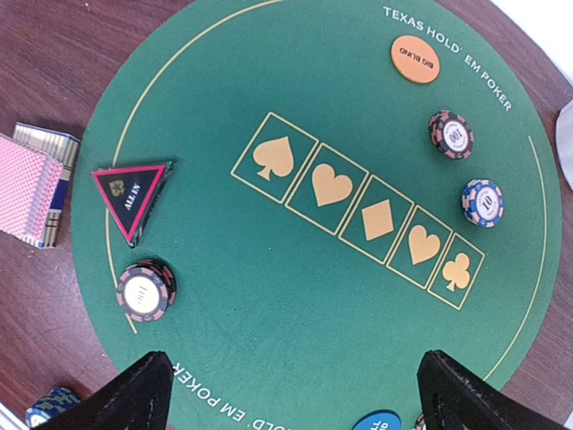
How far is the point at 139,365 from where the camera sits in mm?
80

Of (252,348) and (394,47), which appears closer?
(252,348)

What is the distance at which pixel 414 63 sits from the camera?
233 millimetres

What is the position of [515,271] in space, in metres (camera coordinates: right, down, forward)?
(0.223, 0.058, 0.241)

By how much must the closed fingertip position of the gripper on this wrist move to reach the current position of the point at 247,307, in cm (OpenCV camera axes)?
(-3.3, 1.4, 11.9)

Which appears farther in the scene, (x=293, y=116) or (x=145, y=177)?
(x=293, y=116)

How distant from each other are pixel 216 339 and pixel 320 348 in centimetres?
7.9

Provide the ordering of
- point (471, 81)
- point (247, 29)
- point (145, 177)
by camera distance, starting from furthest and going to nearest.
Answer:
point (471, 81)
point (247, 29)
point (145, 177)

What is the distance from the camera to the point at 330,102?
8.81 inches

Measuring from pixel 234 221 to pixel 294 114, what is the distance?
0.298ft

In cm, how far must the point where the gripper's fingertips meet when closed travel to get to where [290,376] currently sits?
14.0

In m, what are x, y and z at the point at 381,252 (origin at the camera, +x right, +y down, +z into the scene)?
(0.069, 0.030, 0.224)

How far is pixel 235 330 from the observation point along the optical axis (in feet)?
0.686

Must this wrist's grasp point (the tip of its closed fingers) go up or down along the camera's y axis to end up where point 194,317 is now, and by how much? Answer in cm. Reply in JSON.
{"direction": "down", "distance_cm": 2.2}

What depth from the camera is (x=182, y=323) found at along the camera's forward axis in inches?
8.06

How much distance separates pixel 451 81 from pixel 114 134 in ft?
0.973

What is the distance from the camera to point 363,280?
8.72 inches

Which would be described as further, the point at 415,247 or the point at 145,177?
the point at 415,247

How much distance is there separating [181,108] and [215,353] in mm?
185

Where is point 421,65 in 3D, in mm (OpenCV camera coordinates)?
(117, -132, 233)

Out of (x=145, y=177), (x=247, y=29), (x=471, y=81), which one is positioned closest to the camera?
(x=145, y=177)

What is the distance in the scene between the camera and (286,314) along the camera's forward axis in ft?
0.702

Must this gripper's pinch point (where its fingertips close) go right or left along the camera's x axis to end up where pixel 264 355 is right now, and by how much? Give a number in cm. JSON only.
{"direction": "left", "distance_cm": 2.1}

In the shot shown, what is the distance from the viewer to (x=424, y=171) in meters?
0.231

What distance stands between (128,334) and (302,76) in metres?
0.243

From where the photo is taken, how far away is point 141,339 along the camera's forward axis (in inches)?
7.88
